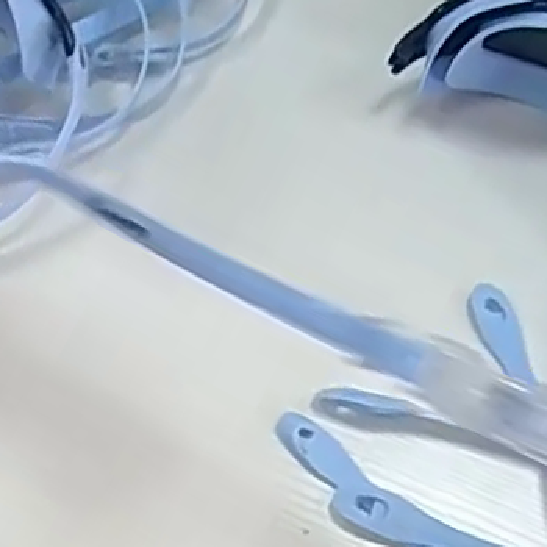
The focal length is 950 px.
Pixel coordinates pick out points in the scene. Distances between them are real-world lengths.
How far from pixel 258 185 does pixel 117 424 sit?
0.14 m

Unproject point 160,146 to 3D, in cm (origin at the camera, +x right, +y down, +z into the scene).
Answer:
(-5.7, -6.4, 47.0)

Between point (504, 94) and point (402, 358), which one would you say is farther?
point (504, 94)

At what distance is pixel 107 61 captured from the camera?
493mm

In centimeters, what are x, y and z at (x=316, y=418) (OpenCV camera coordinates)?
(1.7, 5.9, 39.3)

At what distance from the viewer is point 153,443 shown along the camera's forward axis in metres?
0.39

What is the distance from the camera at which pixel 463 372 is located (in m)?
0.29

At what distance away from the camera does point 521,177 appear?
46.9cm

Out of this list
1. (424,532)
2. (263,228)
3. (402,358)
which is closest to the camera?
(402,358)

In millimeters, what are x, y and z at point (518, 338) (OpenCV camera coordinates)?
(104, 27, 413)

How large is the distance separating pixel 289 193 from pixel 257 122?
47mm

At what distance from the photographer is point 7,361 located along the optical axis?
40.6 cm

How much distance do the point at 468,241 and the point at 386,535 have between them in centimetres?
15.1

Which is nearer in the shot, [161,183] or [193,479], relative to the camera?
[193,479]

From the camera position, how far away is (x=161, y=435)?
392mm

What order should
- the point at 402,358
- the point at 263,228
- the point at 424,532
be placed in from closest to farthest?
the point at 402,358
the point at 424,532
the point at 263,228

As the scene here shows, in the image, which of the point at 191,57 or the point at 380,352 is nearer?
the point at 380,352

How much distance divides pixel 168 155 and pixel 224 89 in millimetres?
54

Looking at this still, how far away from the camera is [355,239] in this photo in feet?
1.49

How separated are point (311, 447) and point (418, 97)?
20.0 centimetres

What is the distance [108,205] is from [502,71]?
245 millimetres

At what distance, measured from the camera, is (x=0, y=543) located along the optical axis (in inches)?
15.06

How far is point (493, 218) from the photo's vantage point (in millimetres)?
459
